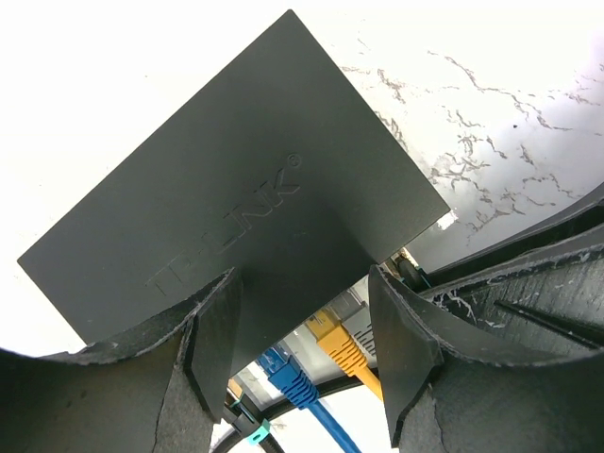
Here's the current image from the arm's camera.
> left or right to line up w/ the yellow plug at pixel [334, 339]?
Right.
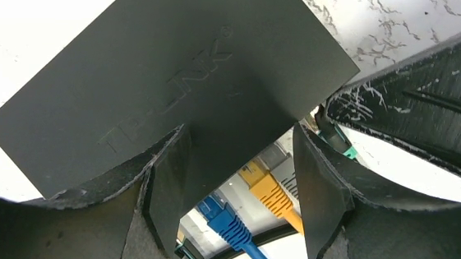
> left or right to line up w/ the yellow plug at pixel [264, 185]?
Right.
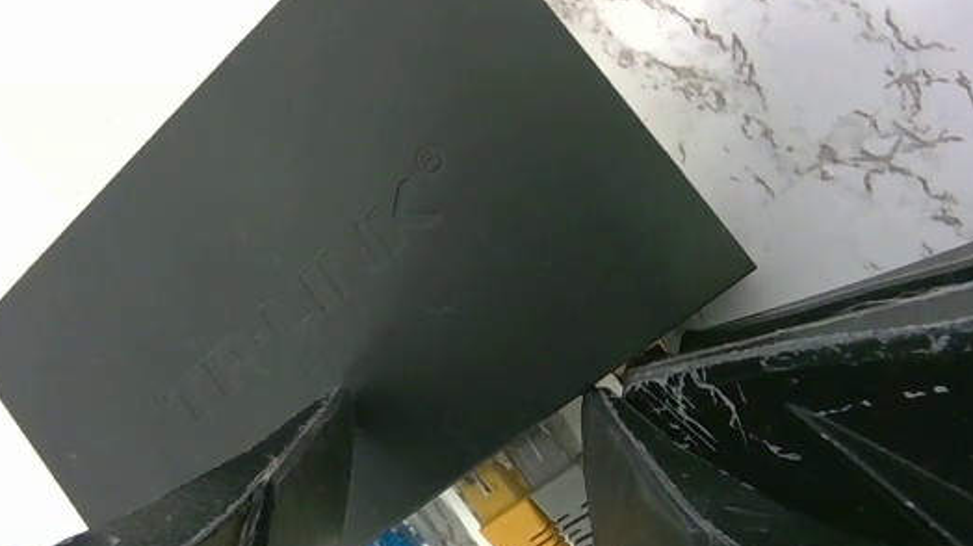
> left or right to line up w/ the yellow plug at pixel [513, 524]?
Right.
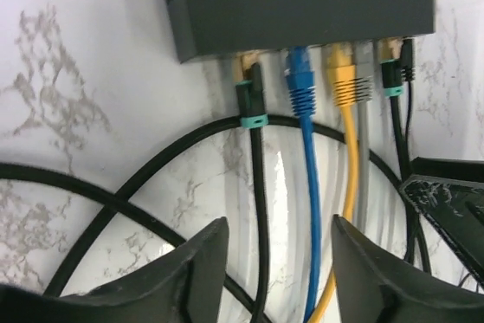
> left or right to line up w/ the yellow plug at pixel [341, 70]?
Right.
